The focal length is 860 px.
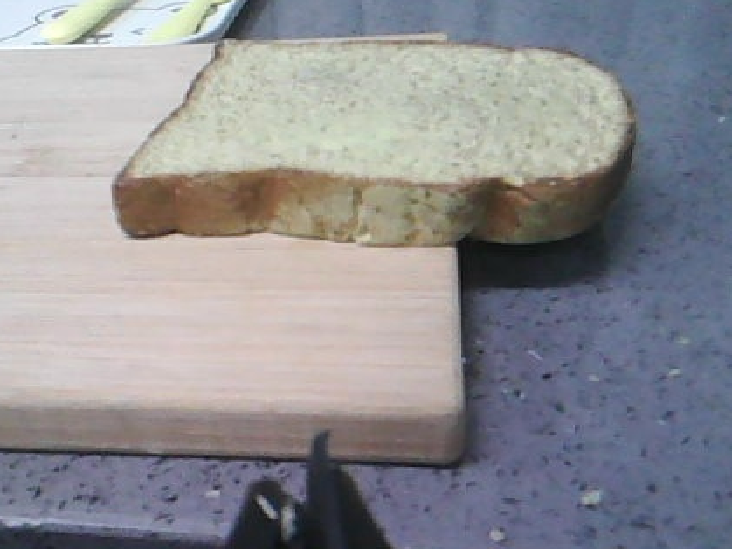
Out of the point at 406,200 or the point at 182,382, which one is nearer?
the point at 182,382

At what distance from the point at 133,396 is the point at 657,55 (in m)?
0.30

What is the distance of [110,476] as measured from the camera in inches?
7.37

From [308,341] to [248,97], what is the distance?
0.383 ft

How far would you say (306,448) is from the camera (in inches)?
7.44

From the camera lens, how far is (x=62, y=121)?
0.32 meters

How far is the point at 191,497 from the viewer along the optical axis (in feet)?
0.60

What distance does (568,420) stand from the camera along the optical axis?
203 mm

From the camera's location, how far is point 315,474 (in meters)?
0.12

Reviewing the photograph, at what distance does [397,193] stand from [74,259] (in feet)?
0.30

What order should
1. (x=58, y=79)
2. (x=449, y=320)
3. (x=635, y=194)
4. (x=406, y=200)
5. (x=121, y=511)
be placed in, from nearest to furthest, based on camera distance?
(x=121, y=511), (x=449, y=320), (x=406, y=200), (x=635, y=194), (x=58, y=79)

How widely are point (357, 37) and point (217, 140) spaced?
20.2 cm

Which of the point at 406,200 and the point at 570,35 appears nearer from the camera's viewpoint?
the point at 406,200

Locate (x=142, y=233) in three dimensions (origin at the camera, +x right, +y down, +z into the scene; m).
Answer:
(-0.065, -0.012, 0.246)

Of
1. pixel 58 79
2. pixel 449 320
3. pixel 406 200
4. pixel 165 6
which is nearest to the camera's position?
pixel 449 320

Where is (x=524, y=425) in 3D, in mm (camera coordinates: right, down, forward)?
(36, 35, 201)

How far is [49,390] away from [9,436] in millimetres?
15

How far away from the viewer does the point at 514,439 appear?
19.7cm

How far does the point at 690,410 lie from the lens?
0.20 meters

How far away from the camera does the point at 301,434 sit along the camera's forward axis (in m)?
0.19

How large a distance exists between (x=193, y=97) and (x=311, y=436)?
0.485 ft

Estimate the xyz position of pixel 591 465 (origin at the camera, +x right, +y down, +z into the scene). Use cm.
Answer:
(4.8, 4.1, 19.0)

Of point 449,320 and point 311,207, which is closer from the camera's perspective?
point 449,320
